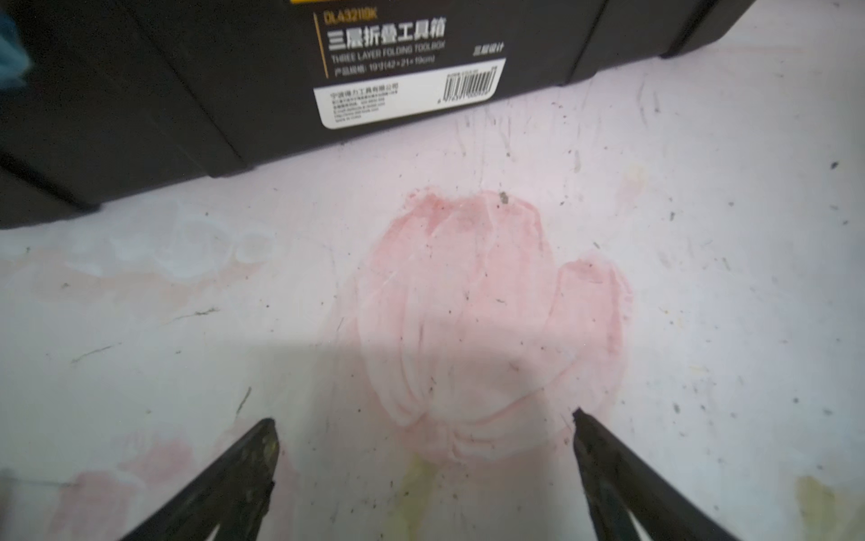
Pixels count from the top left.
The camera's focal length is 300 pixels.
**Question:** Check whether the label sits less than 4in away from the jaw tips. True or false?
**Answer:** False

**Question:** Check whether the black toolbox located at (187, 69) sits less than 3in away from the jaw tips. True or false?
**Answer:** False

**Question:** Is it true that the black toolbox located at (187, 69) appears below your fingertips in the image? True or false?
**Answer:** False

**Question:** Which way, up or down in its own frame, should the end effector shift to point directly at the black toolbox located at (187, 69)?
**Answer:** Up

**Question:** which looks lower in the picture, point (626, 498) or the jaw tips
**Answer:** Point (626, 498)

